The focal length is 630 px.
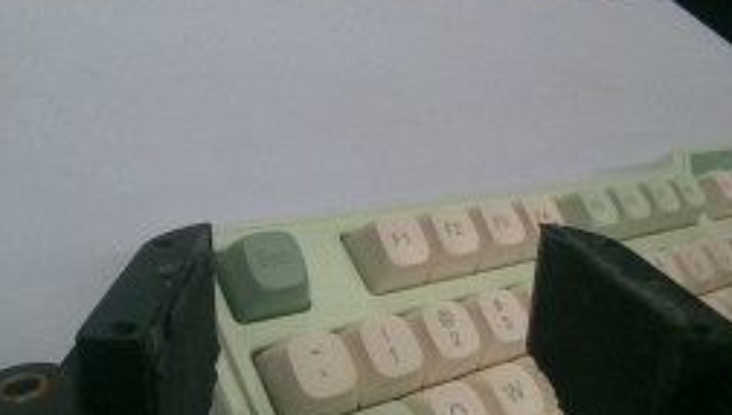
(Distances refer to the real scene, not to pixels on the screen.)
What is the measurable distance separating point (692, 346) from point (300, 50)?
0.250 metres

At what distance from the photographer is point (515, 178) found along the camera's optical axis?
0.288m

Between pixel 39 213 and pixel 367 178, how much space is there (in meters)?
0.118

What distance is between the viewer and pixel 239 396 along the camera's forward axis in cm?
12.6

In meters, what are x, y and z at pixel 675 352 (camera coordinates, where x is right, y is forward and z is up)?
(0.035, 0.073, -0.017)

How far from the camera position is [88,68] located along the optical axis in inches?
9.02

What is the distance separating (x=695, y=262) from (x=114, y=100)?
0.681 feet

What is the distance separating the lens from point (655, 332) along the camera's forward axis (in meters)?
0.077

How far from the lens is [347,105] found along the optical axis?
277 mm

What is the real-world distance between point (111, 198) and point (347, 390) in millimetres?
103

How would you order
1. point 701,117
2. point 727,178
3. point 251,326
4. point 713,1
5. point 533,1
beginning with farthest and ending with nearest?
point 713,1 → point 533,1 → point 701,117 → point 727,178 → point 251,326

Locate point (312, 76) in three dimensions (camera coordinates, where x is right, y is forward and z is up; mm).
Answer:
(-24, 284, 57)

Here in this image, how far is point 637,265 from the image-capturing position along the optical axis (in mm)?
89

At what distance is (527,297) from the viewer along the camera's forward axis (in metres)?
0.173

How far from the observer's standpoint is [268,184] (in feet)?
0.724

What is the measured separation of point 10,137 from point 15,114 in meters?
0.012

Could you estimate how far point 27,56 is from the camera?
8.67 inches

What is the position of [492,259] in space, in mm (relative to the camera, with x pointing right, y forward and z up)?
(36, 183, -15)

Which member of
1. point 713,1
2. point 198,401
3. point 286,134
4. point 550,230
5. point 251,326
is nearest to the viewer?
point 198,401

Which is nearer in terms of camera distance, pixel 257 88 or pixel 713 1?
pixel 257 88

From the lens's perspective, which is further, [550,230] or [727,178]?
[727,178]

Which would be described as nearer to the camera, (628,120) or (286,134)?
(286,134)

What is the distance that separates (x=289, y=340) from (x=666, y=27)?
1.719 feet
